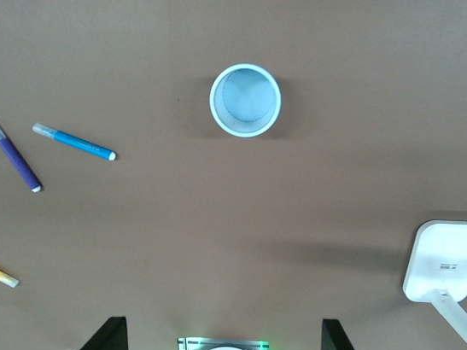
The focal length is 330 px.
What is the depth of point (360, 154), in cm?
53.8
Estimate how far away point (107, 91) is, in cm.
51.2
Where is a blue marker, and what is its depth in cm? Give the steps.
Pixel: (38, 128)
Endpoints: (33, 126), (116, 157)
Size in pixels = sqrt((116 - 33)^2 + (157 - 126)^2) = 89 px
True size: about 14.2 cm
Depth = focal length * true size / size in pixels = 330 * 14.2 / 89 = 52.7 cm
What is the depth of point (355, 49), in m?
0.478
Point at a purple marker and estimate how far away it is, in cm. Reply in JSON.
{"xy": [8, 148], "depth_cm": 54.4}
